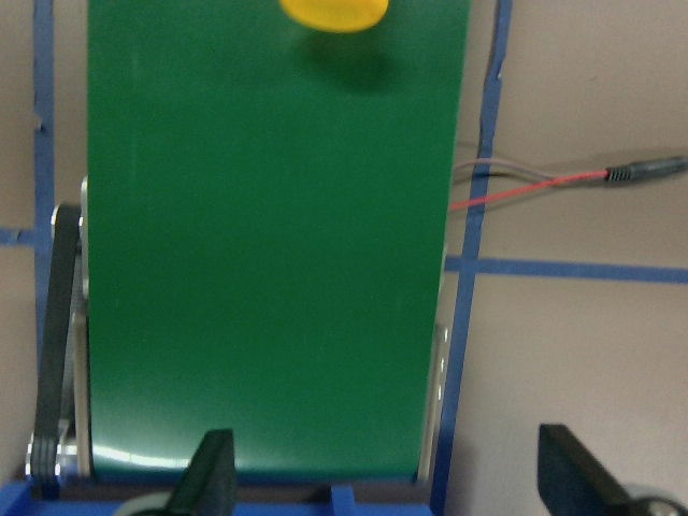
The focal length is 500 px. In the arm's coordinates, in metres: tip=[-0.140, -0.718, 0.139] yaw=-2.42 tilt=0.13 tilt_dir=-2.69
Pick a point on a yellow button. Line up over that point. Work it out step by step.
Yellow button: at (335, 22)
Where the gripper would land: (355, 367)
Gap right in the image ≈ -0.007 m
Gap up in the image ≈ 0.141 m
Image right, in the arm's axes = (cos(yaw), sin(yaw)) = (cos(-2.42), sin(-2.42)) = (-0.751, -0.661)
Image up, in the arm's axes = (-sin(yaw), cos(yaw)) = (0.661, -0.751)
Move = gap right · image right + gap up · image up = -0.007 · (-0.751, -0.661) + 0.141 · (0.661, -0.751) = (0.098, -0.101) m
Target = tip + move = (-0.140, -0.718) + (0.098, -0.101) = (-0.042, -0.819) m
Length of the move = √(0.098² + (-0.101)²) = 0.141 m
Already lined up (within 0.02 m)? 0.141 ≥ 0.02, so no
